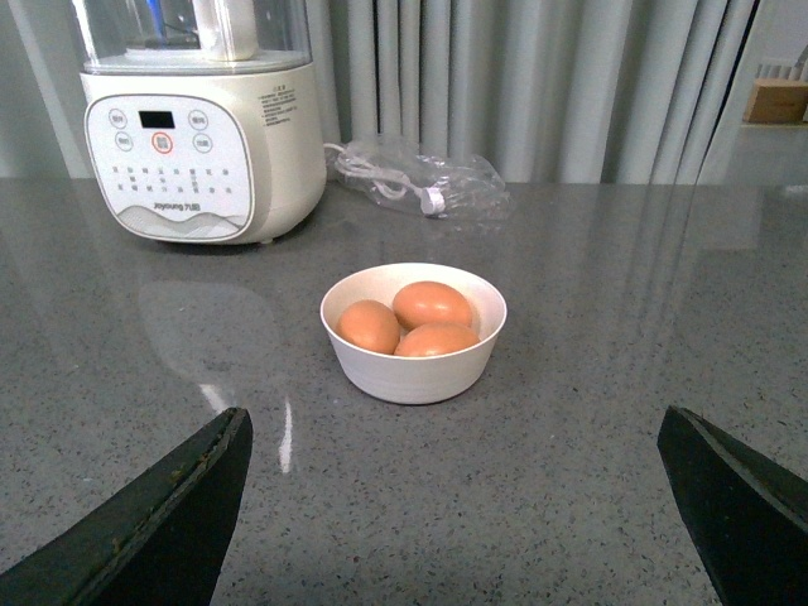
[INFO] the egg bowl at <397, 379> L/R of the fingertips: left
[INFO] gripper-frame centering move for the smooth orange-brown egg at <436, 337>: right 0.9 cm, down 9.0 cm
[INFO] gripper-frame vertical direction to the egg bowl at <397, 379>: down
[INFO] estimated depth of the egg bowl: 28.3 cm
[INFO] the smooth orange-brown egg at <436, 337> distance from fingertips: 19.1 cm
